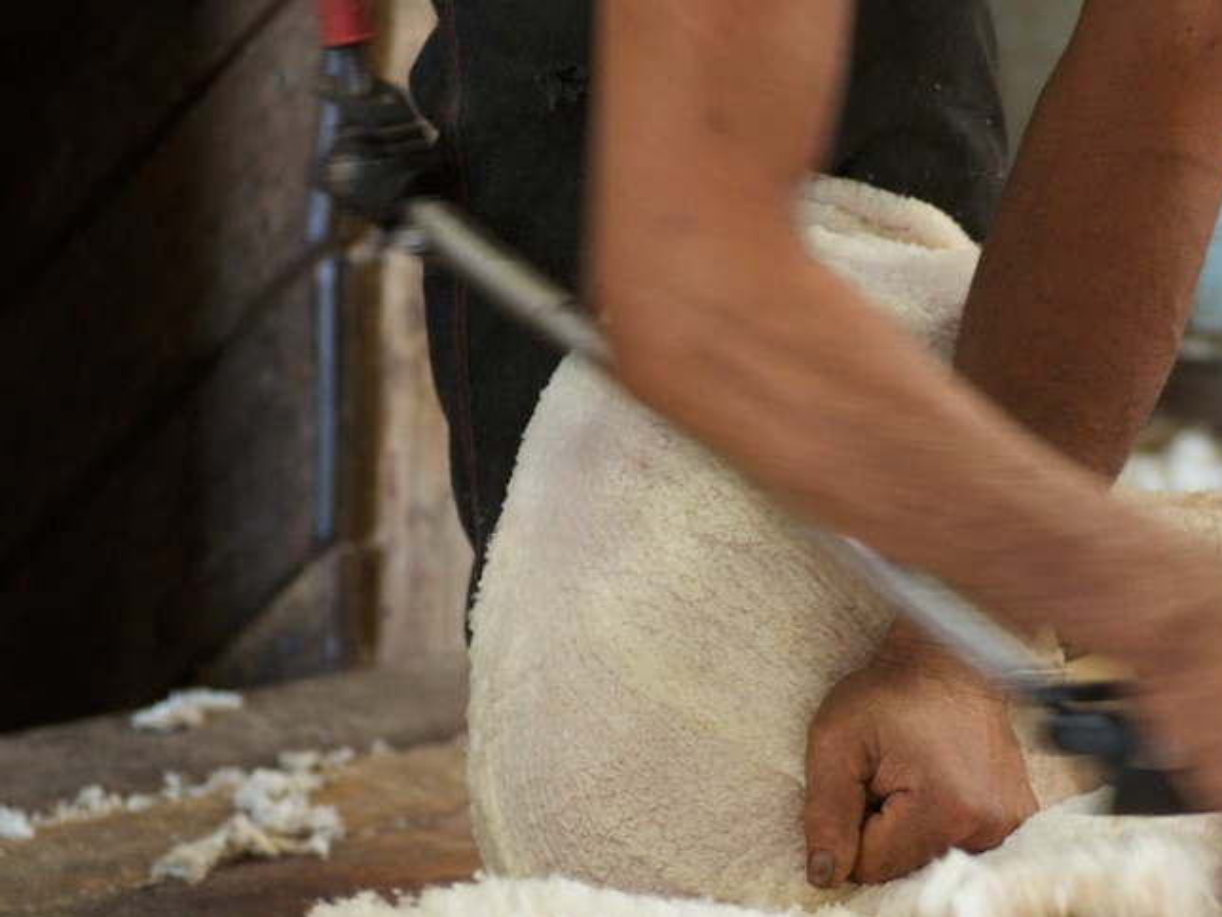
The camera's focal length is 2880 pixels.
Query: What's the distance to the metal shearing shaft from the camera position?
Result: Close to 1.37 meters.
